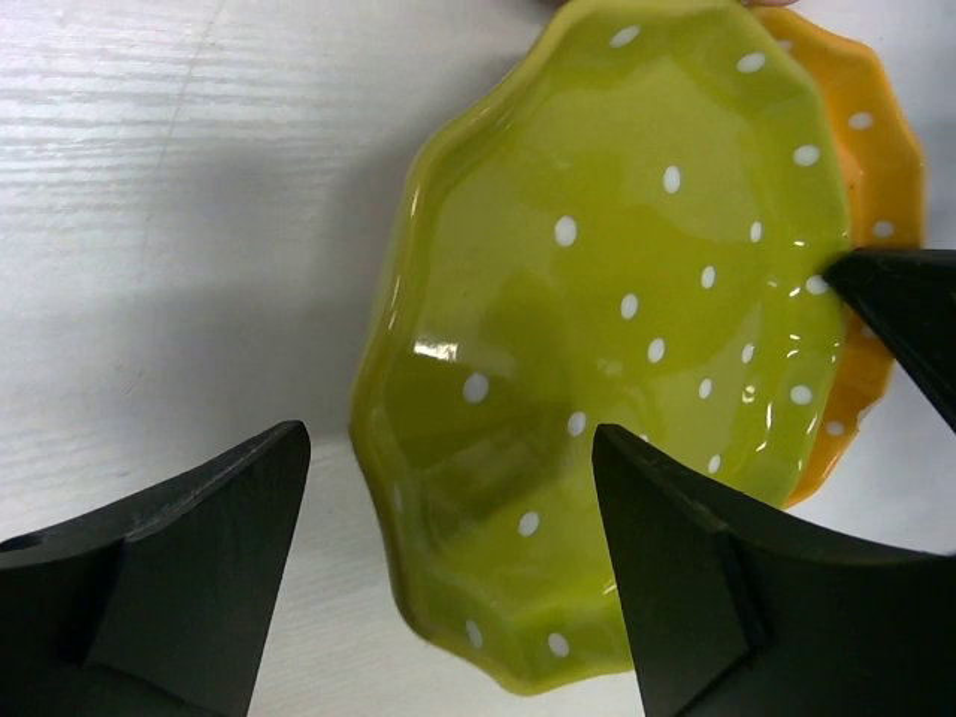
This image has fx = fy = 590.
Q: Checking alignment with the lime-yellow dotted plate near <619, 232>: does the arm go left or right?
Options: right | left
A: right
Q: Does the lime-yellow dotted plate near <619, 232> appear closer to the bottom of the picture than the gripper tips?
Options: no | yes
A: no
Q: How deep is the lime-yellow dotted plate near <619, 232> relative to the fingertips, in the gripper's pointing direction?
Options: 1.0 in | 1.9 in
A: 1.9 in
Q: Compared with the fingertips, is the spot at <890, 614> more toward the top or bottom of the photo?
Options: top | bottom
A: bottom
